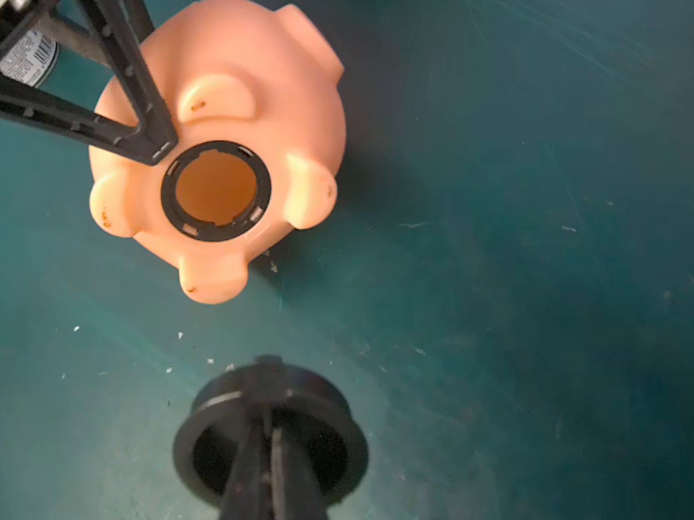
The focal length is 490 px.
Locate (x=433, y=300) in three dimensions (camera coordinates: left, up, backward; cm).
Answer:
(-3.5, -1.4, -22.6)

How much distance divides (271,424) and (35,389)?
238 millimetres

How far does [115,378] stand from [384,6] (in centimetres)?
25.2

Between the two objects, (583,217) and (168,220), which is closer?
(168,220)

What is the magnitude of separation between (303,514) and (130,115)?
0.488 ft

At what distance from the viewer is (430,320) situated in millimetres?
224

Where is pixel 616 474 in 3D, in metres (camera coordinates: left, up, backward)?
(-0.085, -0.063, -0.193)

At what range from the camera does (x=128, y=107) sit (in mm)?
174

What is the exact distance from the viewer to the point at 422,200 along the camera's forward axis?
24.3cm

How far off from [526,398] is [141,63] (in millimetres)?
179

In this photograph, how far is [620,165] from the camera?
0.740 ft

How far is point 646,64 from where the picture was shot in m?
0.237

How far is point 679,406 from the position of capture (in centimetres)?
19.5

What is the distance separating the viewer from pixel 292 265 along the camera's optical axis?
24.9cm

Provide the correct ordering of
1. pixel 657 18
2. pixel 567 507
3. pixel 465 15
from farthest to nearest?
1. pixel 465 15
2. pixel 657 18
3. pixel 567 507

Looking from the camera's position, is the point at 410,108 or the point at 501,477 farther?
the point at 410,108

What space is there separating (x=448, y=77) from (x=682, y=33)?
3.88 inches

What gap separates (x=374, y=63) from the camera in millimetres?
278

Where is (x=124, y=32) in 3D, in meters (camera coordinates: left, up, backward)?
(0.071, 0.068, -0.139)

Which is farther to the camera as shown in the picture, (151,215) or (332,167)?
(332,167)

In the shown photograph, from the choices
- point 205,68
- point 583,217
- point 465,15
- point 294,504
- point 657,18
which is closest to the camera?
point 294,504

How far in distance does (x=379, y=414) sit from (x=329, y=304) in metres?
0.049

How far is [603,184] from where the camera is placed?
22.5cm
